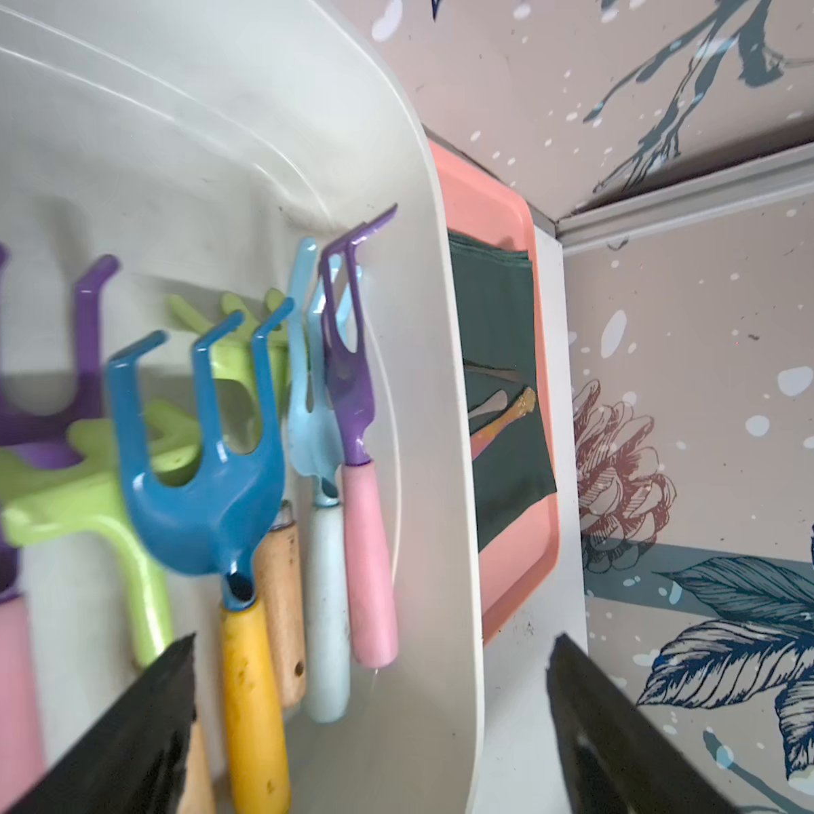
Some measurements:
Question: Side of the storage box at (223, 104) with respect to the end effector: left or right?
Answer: left

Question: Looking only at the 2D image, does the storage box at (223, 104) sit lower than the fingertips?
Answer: no

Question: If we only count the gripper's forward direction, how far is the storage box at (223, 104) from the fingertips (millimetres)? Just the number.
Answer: 179

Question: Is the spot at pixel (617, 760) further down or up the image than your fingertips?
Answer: down

